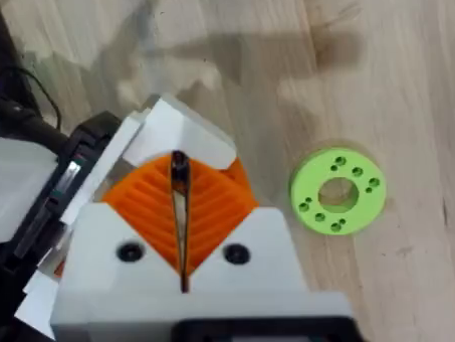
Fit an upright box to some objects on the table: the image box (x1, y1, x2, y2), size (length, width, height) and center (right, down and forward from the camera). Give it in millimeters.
- green plastic ring: [290, 148, 387, 235], [89, 84, 20], [106, 19, 387] mm

